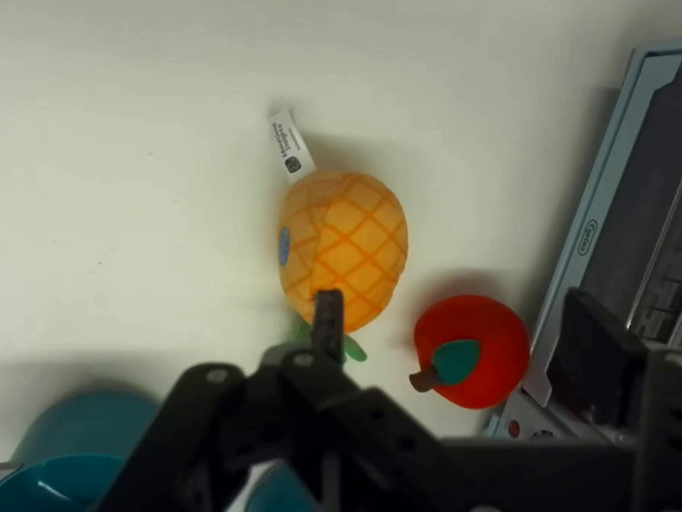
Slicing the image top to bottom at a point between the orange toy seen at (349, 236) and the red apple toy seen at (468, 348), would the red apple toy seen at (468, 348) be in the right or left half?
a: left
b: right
b
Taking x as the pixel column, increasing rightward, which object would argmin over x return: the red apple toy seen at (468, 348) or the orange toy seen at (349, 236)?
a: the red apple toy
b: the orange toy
b
